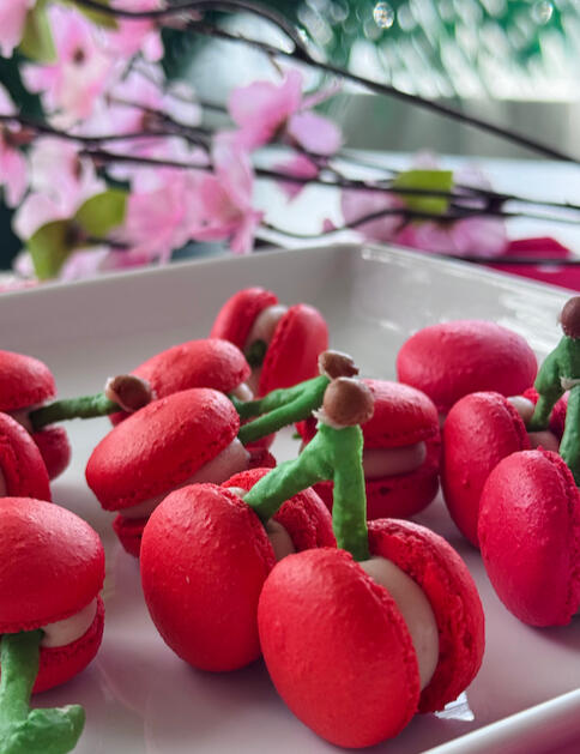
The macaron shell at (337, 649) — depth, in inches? Seen from the camera, the macaron shell at (337, 649) lies at a depth of 11.4 in.
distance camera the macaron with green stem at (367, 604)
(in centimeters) The z-distance from the camera to the macaron with green stem at (367, 604) is 29.0 cm.
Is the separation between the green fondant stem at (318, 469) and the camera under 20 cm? no
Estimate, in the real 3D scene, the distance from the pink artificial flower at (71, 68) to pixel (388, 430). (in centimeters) distance from the pink artificial flower at (71, 68) to pixel (388, 430) is roughly 32.0 cm
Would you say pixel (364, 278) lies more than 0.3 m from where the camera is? yes
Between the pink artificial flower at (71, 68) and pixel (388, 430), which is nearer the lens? Of pixel (388, 430) and the pink artificial flower at (71, 68), the one in front from the camera's view is pixel (388, 430).
